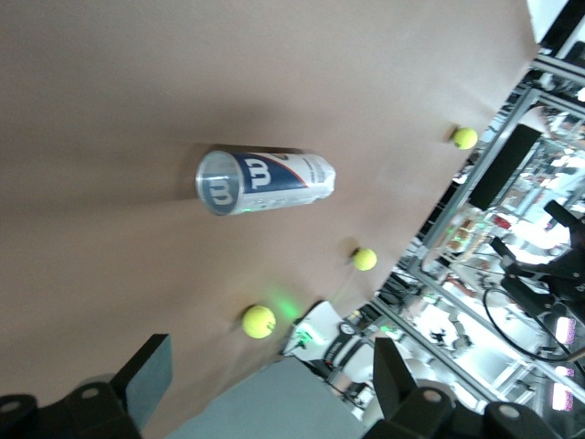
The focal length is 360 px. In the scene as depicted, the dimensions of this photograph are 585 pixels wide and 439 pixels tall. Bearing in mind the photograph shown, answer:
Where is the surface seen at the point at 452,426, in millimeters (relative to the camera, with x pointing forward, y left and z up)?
(98, -44, -57)

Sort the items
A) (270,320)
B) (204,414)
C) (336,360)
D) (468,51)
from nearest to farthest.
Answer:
(270,320) → (468,51) → (204,414) → (336,360)

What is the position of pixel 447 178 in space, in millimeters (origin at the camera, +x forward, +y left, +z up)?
(1390, -599, 176)

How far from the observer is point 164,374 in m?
0.146

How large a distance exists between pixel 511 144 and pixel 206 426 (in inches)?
75.49

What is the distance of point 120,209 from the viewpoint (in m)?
0.375

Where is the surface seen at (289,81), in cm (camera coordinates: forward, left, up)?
(44.7, 0.8, 17.9)

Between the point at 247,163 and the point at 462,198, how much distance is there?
1.901m

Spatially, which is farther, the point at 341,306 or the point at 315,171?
the point at 341,306

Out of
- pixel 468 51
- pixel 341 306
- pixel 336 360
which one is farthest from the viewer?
pixel 341 306

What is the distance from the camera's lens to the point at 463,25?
0.710 meters

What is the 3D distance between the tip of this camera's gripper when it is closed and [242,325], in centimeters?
64.0

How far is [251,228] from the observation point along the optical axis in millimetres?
581

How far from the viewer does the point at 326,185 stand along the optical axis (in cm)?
51.6

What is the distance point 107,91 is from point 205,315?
17.20 inches

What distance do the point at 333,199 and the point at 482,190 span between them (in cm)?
159.7

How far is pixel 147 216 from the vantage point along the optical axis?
0.407 m

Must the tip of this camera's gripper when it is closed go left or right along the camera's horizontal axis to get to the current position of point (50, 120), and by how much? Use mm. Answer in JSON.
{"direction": "left", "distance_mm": 184}

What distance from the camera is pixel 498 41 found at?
0.914 metres

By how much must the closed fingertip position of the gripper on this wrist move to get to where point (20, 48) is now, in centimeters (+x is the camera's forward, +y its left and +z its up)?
(7.6, 17.7, 18.2)

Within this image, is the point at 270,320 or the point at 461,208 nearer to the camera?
the point at 270,320

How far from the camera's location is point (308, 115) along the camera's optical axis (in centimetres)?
51.6

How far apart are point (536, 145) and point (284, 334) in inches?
66.86

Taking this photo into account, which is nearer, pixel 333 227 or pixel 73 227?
pixel 73 227

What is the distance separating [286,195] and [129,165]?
0.187 metres

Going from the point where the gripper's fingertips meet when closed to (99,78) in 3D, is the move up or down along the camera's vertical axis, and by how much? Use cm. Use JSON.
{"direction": "up", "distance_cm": 18.1}

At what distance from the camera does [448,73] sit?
0.795m
